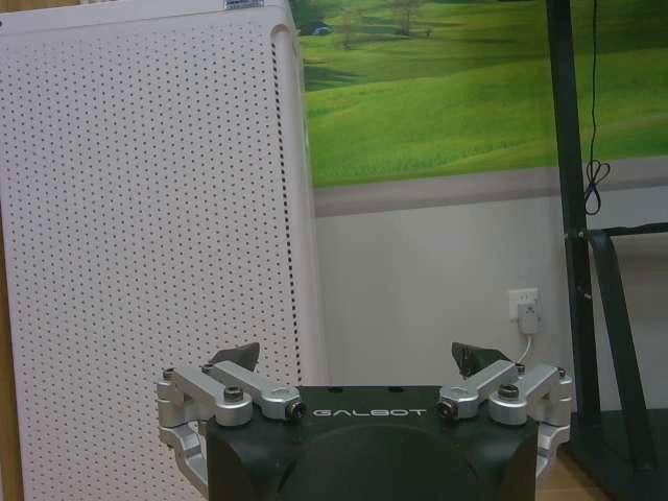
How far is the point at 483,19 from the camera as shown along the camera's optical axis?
3.804ft

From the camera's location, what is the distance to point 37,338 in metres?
0.737

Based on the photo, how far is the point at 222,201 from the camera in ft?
2.353

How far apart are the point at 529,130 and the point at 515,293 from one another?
18.27 inches

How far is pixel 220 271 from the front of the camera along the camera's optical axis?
0.718m

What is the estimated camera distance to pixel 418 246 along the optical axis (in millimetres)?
1179

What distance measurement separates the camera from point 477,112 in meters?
1.164

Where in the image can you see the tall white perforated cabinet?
(147,240)

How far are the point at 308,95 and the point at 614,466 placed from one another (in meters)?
1.175

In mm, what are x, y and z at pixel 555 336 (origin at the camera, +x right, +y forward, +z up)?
(627, 1162, -228)

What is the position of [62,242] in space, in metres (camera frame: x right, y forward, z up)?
(-0.491, 0.732, 0.025)

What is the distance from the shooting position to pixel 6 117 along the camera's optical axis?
0.733 meters

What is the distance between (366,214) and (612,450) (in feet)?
2.684

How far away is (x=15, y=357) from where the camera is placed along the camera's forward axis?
739mm

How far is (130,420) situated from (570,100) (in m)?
1.217

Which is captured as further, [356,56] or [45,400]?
[356,56]

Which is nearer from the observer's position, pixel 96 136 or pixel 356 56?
pixel 96 136
